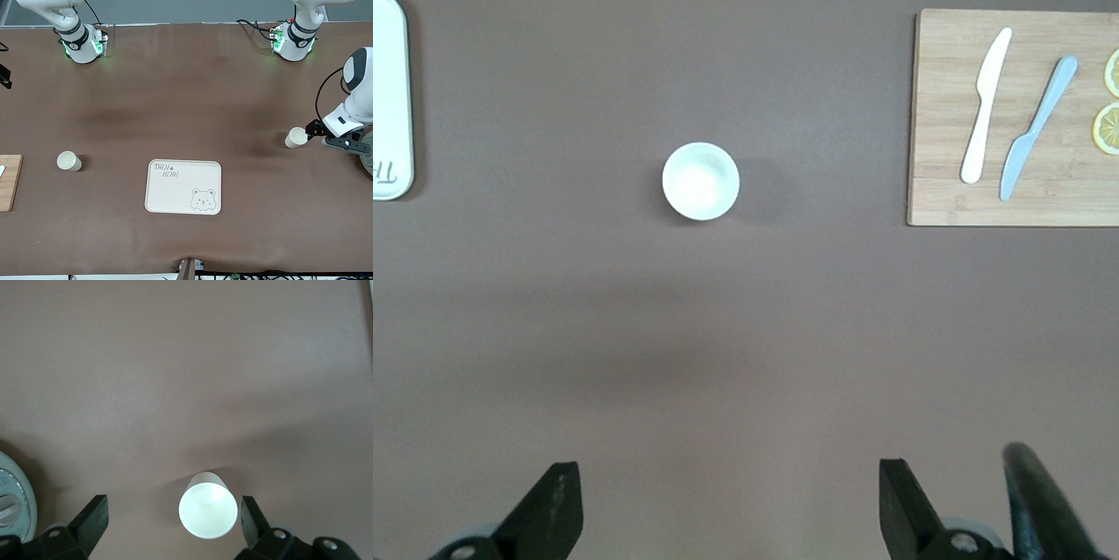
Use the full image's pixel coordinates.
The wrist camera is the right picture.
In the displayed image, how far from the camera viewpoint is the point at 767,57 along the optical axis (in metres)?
0.568

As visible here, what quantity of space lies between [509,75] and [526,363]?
330mm

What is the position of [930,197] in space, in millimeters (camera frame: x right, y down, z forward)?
(213, -96, 582)

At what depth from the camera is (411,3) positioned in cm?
55.2

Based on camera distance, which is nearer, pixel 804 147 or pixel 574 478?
pixel 574 478

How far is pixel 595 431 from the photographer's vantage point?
62.9 centimetres

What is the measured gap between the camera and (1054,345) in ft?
2.052

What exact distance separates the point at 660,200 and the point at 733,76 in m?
0.161

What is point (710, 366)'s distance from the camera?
620mm

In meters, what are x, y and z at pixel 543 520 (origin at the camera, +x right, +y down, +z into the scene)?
(-0.050, 0.059, 0.126)

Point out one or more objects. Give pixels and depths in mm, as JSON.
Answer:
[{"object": "wooden cutting board", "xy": [1075, 156], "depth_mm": 579}]

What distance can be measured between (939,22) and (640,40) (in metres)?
0.331

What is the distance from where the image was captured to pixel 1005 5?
0.562 metres

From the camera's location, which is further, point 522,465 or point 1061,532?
point 522,465

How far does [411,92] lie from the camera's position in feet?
1.857

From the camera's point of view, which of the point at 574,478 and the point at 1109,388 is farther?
the point at 1109,388

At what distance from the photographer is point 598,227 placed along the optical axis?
59.3cm

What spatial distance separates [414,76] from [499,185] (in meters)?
0.143
